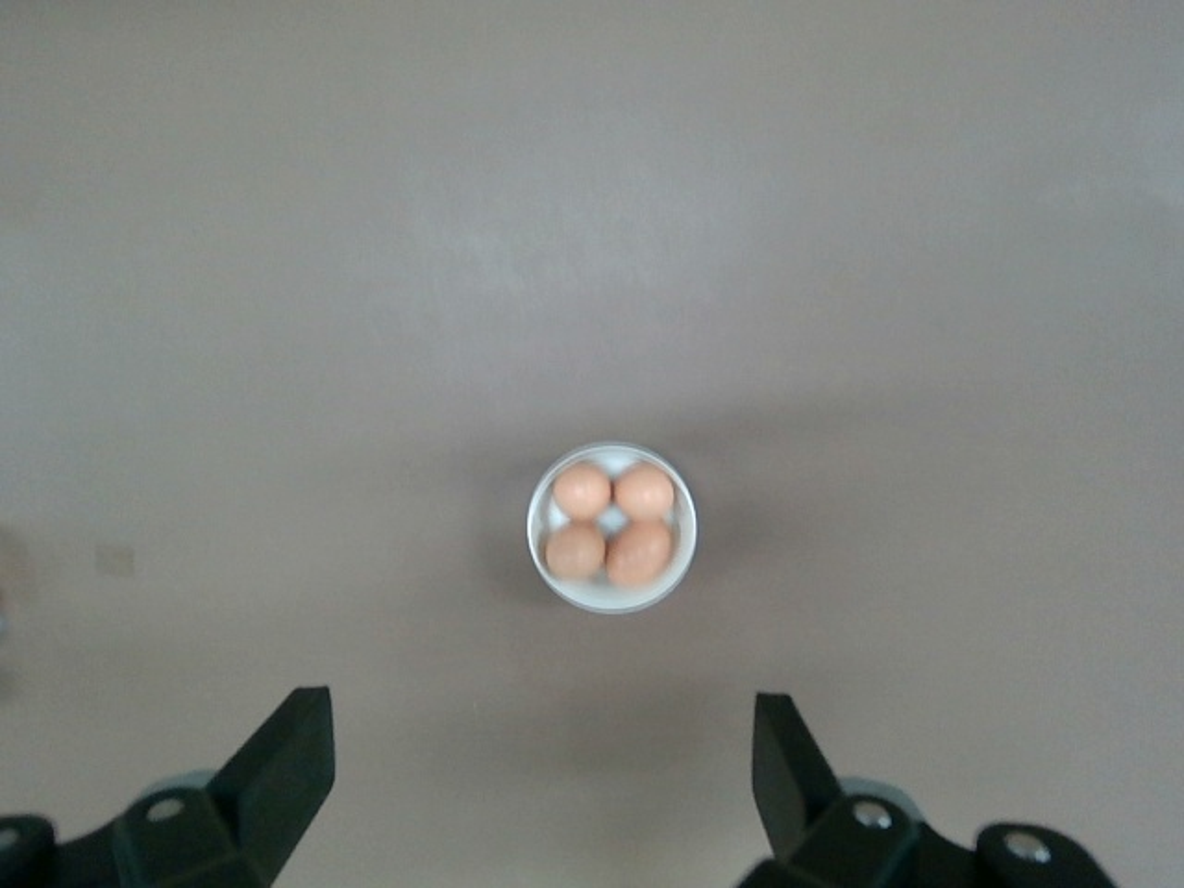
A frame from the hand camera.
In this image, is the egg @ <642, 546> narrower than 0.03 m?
no
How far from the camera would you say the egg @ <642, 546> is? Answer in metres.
0.504 m
